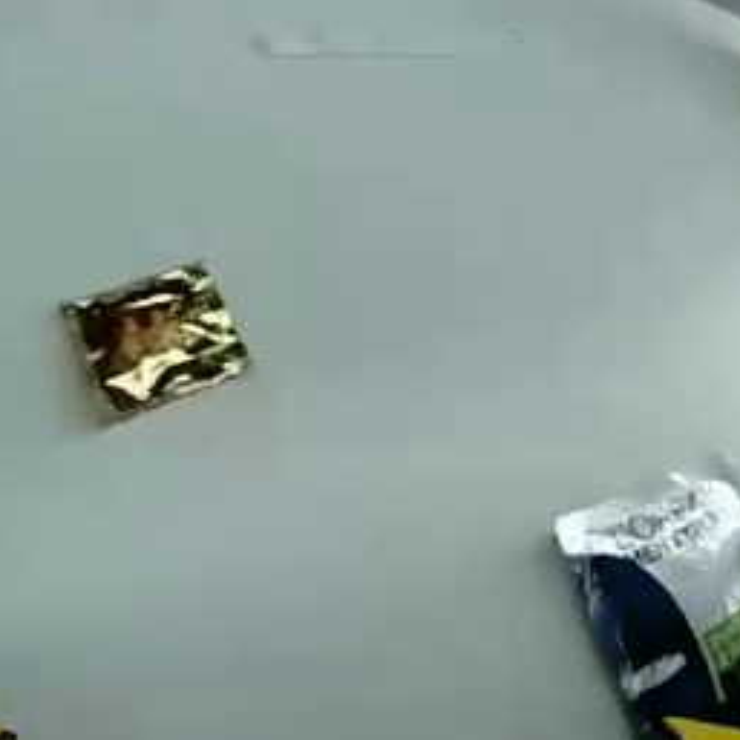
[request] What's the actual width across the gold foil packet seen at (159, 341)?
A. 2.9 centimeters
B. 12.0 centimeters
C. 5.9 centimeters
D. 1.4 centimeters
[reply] C
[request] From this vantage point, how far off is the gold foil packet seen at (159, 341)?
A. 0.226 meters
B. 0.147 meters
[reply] A
